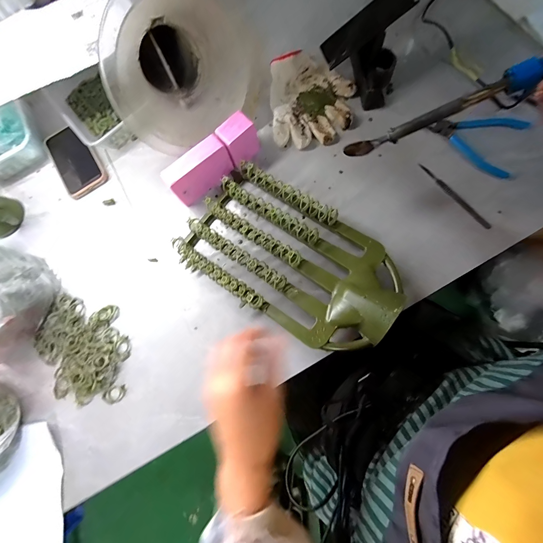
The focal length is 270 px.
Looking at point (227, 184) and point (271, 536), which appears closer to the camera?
point (271, 536)

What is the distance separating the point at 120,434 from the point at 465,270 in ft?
1.85

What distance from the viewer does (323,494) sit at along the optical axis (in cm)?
44.4

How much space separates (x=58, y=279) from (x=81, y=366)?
0.16 m

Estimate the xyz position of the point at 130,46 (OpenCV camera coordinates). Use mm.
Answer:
(-198, -317, 382)

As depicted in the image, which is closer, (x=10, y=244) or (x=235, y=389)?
(x=235, y=389)

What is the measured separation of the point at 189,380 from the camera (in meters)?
0.41

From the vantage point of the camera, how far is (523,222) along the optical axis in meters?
0.41

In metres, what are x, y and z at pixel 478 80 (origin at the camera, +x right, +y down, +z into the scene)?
(0.368, -0.340, 0.484)

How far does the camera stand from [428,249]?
42.1cm

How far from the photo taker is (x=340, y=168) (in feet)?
1.53

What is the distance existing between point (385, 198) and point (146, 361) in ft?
1.53

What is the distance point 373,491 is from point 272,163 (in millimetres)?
483

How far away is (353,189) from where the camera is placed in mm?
456

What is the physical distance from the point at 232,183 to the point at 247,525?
41.1cm

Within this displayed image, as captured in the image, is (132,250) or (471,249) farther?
(132,250)

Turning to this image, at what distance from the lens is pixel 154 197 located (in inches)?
19.70

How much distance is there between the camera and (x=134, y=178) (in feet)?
1.68

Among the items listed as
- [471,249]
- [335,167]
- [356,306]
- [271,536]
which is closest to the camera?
[271,536]

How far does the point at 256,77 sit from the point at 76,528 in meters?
1.64

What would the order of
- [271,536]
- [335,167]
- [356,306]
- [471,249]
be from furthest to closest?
[335,167], [471,249], [356,306], [271,536]

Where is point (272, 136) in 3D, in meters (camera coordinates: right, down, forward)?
(0.001, -0.245, 0.492)

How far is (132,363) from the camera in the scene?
42.6 cm
